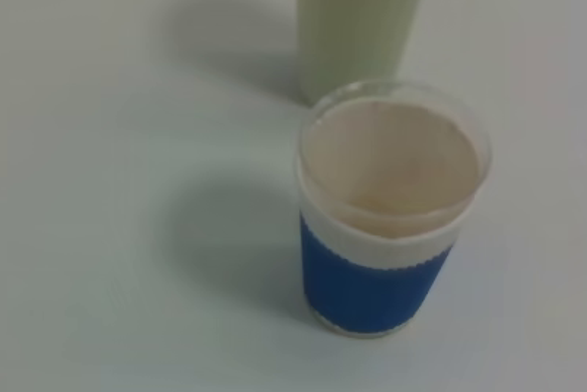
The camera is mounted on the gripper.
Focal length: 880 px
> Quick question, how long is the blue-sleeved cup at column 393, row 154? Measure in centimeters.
11.2 cm end to end.
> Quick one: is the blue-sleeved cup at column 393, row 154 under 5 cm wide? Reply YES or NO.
NO.
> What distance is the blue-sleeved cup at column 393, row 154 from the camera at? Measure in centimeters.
Roughly 37.8 cm from the viewpoint.
